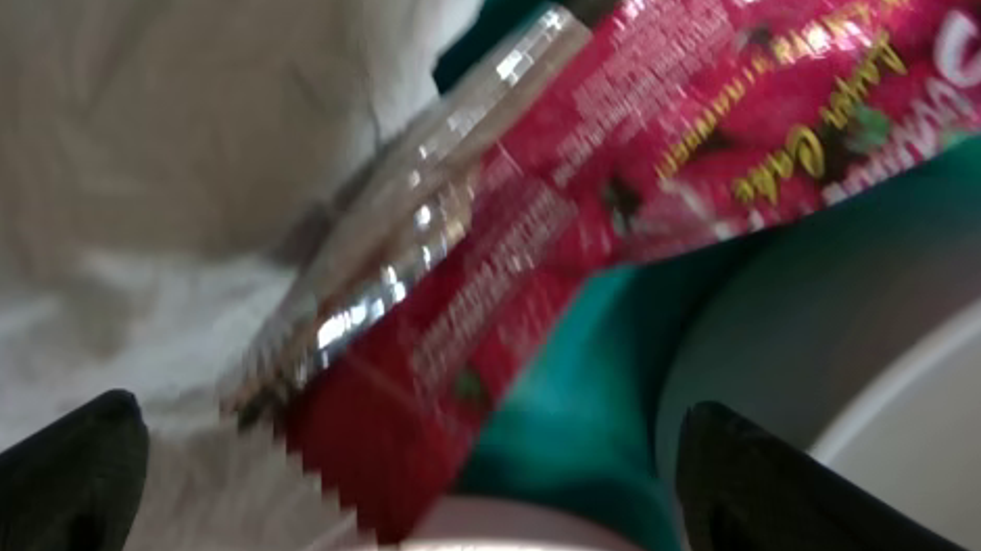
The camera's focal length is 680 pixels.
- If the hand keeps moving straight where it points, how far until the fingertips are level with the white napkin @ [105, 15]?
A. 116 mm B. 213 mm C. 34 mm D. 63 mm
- C.
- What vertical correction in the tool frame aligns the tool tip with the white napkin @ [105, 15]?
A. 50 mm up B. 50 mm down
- A.
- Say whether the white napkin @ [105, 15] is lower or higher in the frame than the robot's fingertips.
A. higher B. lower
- A.
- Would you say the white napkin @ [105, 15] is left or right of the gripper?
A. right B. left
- B.
